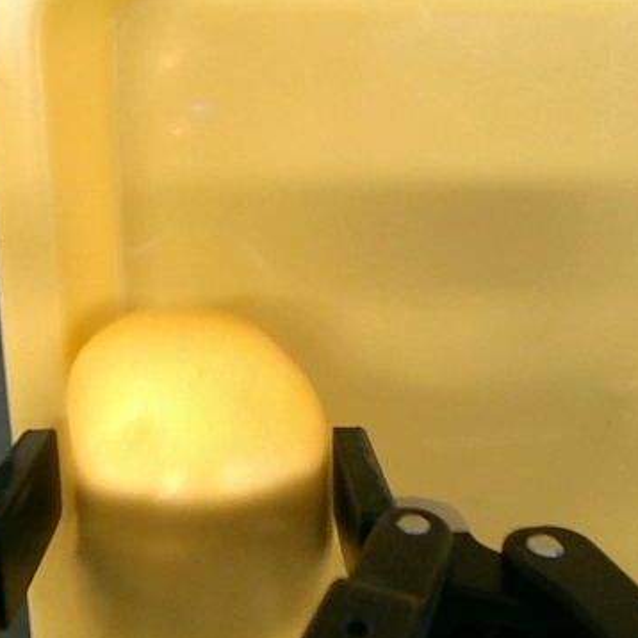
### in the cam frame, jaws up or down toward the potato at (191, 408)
Up.

